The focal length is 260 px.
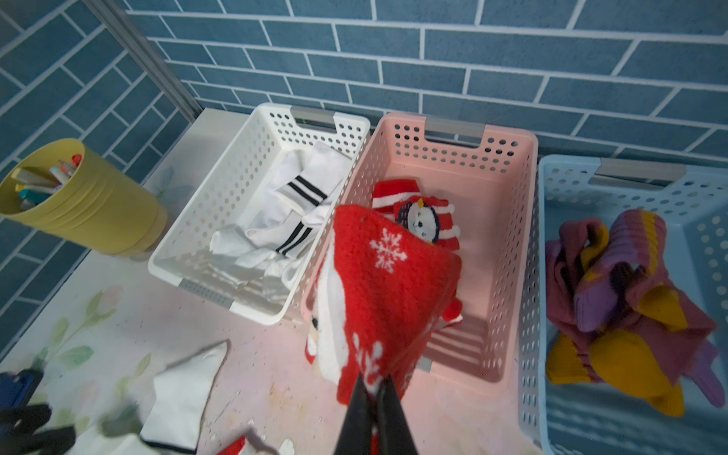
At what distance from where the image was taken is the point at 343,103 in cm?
45.9

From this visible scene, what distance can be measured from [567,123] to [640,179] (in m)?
0.108

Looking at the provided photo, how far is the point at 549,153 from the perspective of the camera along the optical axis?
1.315ft

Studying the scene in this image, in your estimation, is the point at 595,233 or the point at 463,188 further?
the point at 463,188

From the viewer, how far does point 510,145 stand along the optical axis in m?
0.351

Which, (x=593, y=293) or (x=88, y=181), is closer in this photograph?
(x=593, y=293)

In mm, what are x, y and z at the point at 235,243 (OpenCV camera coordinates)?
(-203, 12, 395)

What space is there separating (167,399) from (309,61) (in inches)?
19.60

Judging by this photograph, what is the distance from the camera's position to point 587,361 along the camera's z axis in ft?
0.898

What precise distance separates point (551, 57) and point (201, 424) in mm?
597

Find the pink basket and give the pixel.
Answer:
(507, 204)

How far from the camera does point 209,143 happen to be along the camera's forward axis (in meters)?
0.545

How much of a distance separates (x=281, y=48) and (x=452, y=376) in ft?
1.600

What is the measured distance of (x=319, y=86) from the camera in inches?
17.62

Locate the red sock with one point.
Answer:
(387, 276)

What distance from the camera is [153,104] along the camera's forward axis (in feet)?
1.819

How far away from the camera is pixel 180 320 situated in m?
0.384

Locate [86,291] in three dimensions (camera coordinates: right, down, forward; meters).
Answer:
(-0.470, 0.088, 0.427)
